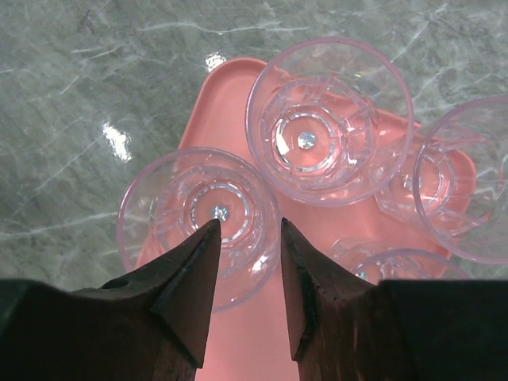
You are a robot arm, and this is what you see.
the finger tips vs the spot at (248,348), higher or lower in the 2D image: Higher
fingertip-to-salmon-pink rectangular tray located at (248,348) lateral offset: Left 0.4 centimetres
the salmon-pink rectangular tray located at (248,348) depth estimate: 24.8 centimetres
